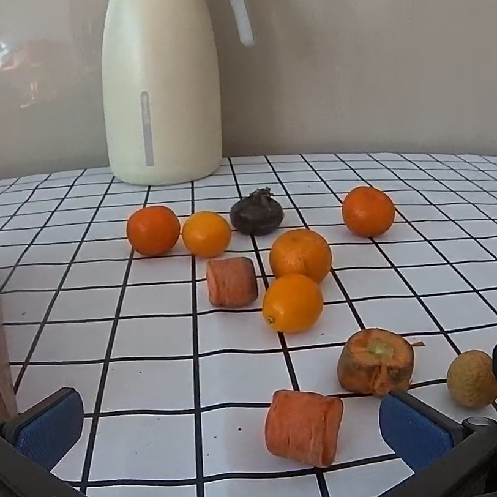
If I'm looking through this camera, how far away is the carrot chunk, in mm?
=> 165 mm
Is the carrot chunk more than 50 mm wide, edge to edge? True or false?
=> False
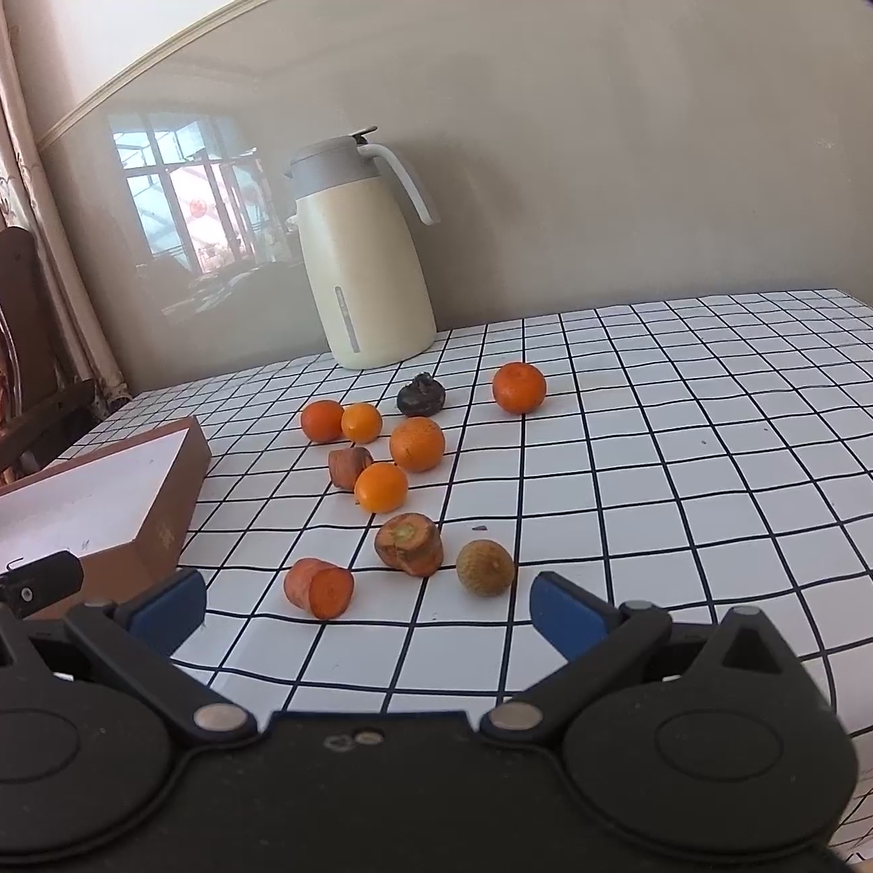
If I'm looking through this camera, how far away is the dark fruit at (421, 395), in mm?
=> 428 mm
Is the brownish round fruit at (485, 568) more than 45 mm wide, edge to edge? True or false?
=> False
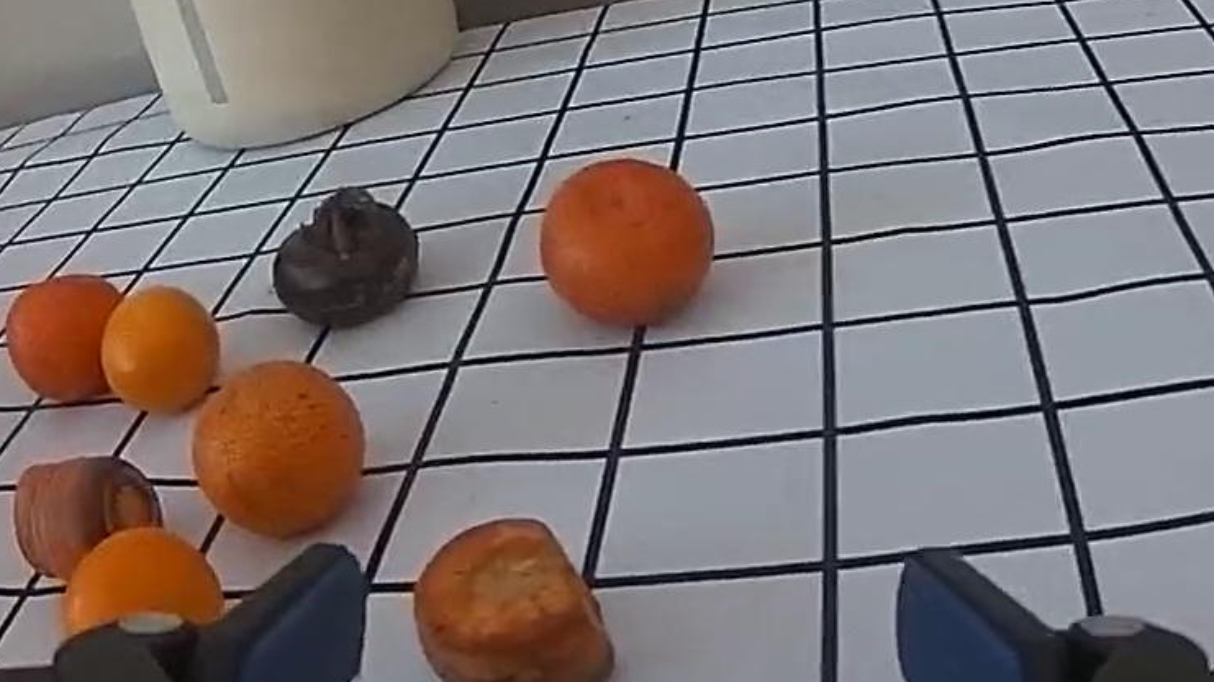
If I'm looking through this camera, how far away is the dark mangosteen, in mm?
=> 337 mm
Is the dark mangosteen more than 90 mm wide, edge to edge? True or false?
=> False
